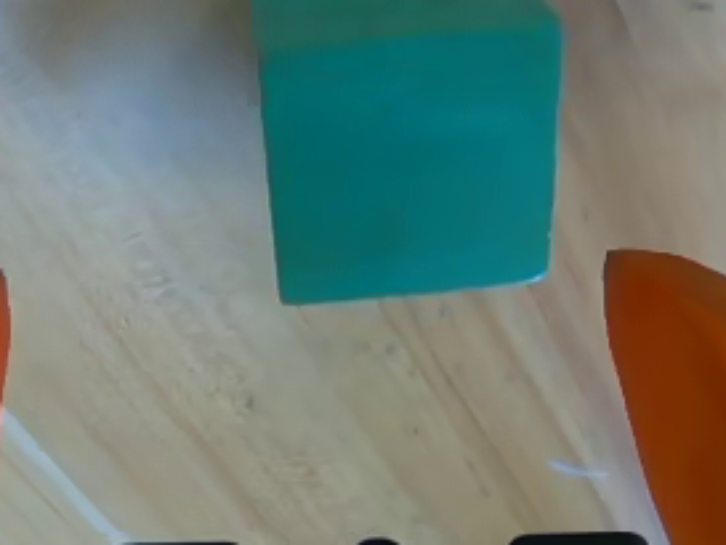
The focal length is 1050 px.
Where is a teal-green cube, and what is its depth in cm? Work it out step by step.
Location: (410, 67)
Opposite edges: (267, 136), (555, 109)
Size in pixels = sqrt((555 - 267)**2 + (136 - 109)**2) = 289 px
Actual size ~ 3.9 cm
Depth = focal length * actual size / size in pixels = 1050 * 3.9 / 289 = 14.2 cm
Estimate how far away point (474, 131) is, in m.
0.14
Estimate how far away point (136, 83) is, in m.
0.18
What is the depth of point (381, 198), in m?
0.15
